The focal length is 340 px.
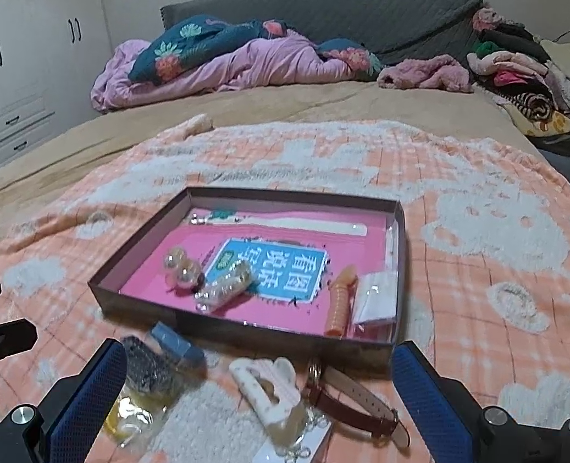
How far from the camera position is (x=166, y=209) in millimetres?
443

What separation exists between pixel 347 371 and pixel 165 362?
0.150 metres

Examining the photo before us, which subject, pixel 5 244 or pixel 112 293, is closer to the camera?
pixel 112 293

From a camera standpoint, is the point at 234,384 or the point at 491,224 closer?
the point at 234,384

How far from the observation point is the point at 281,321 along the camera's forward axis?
0.303m

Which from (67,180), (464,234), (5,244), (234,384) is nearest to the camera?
(234,384)

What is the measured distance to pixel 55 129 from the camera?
209.2 centimetres

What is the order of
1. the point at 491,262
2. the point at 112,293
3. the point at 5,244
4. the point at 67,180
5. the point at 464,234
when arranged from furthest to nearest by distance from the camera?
the point at 67,180 > the point at 5,244 > the point at 464,234 > the point at 491,262 > the point at 112,293

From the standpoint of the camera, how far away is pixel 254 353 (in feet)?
0.908

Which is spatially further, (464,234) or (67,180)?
(67,180)

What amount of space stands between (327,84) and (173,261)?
4.307ft

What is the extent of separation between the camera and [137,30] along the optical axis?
90.42 inches

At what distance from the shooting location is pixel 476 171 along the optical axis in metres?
0.566

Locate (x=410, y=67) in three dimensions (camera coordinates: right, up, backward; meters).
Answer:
(0.582, 0.750, -1.335)

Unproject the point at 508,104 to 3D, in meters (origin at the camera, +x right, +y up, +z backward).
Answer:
(1.020, 0.584, -1.205)

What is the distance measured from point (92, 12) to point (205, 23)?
63.52 inches

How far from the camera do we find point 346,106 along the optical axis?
1027mm

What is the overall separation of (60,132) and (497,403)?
9.438ft

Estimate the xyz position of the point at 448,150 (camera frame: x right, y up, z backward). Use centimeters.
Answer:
(35.4, 17.6, -65.3)

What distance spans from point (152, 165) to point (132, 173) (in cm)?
5.0

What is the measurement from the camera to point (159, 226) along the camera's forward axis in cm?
42.8

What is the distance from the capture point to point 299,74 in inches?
56.34

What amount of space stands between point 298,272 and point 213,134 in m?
0.614
